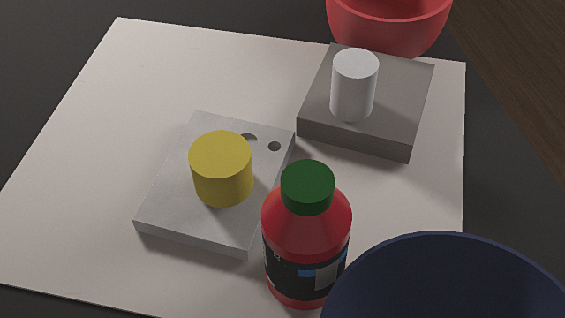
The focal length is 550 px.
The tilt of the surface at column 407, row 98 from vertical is 90°.
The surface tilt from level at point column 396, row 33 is 88°.
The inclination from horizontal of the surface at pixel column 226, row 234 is 0°.
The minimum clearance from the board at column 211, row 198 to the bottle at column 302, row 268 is 1.3 centimeters.
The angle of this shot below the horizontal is 51°.
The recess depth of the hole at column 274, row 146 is 0.6 centimeters.
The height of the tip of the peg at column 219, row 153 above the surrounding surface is 3.6 centimeters.
